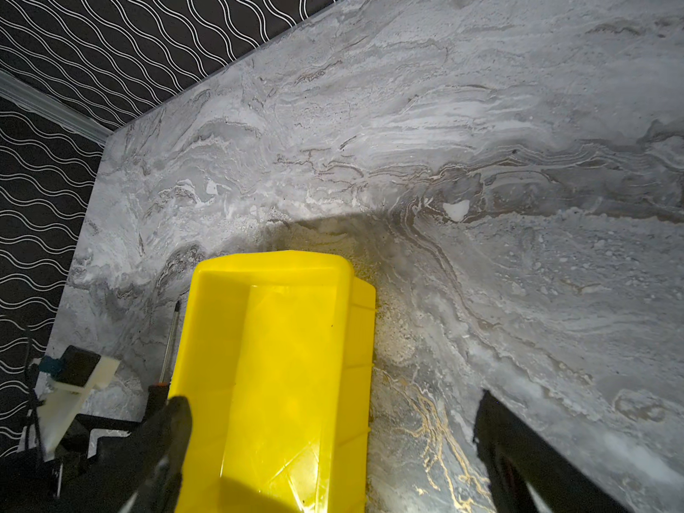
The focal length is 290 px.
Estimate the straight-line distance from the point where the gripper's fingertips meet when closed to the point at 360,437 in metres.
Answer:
0.150

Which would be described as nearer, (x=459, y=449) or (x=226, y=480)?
(x=459, y=449)

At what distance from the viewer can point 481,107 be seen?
258 mm

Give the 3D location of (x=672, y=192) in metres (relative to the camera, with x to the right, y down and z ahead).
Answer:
(0.209, -0.038, 0.186)

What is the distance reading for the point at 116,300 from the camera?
497mm

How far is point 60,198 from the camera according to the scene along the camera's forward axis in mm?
675

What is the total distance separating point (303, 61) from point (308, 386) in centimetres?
39.3

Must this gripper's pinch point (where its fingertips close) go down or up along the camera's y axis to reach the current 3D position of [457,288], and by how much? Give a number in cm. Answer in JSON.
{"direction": "up", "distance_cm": 2.4}

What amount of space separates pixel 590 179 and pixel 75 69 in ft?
2.886

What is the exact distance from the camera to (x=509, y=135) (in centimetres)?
24.1

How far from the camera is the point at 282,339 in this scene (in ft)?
0.995

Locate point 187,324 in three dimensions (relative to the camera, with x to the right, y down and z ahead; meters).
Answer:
(-0.148, 0.061, 0.273)

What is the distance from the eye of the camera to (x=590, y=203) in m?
0.205

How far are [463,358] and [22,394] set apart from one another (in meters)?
0.886

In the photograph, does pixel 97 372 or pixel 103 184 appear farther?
pixel 103 184

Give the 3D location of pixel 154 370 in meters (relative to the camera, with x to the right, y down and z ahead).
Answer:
(-0.262, 0.150, 0.399)

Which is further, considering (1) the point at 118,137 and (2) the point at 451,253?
(1) the point at 118,137

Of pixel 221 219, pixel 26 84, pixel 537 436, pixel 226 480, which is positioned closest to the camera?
pixel 537 436

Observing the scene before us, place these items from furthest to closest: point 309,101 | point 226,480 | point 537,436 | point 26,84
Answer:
point 26,84 > point 309,101 > point 226,480 > point 537,436

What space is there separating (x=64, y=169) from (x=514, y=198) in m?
0.952

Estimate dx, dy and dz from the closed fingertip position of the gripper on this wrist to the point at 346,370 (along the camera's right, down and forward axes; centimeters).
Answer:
(0.6, 2.3, 9.9)

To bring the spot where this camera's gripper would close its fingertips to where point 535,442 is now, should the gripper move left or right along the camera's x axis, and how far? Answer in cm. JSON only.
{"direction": "right", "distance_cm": 5.2}

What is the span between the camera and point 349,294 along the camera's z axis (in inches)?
7.78

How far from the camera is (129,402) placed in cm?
40.9

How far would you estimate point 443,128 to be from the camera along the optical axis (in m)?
0.272

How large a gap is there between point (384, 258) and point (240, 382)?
20.5 centimetres

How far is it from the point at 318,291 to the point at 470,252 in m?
0.146
